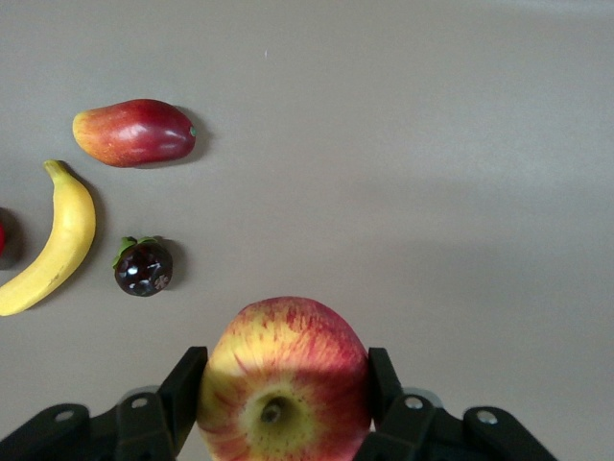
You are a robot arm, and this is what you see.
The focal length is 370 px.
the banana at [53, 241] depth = 15.6 inches
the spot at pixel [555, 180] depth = 16.7 inches
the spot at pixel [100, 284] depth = 17.4 inches
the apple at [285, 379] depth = 4.7 inches
